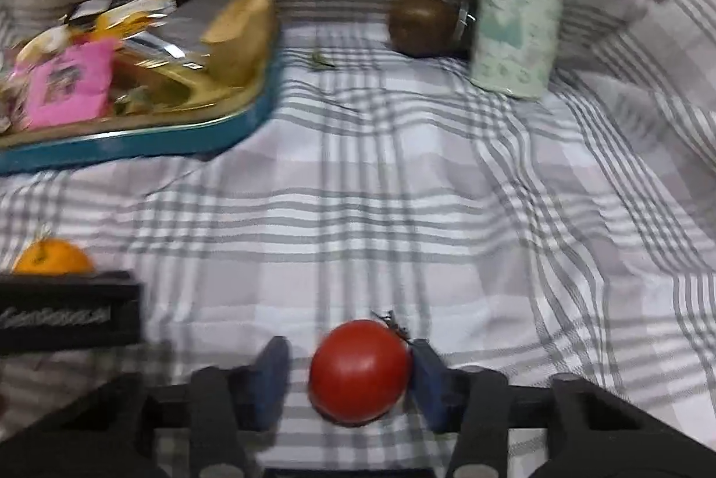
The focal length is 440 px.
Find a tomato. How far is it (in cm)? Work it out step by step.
Position in the image: (360, 368)
Endpoints: (320, 344), (396, 401)
Size in pixels = √((396 - 320)² + (401 - 344)²) = 95 px
True size ≈ 3.0 cm
Distance = focal length × true size / size in pixels = 440 × 3.0 / 95 = 13.9 cm
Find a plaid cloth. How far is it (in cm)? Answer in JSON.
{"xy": [612, 229], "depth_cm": 21.8}
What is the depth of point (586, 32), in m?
0.313
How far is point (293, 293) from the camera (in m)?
0.183
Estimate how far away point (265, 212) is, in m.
0.213
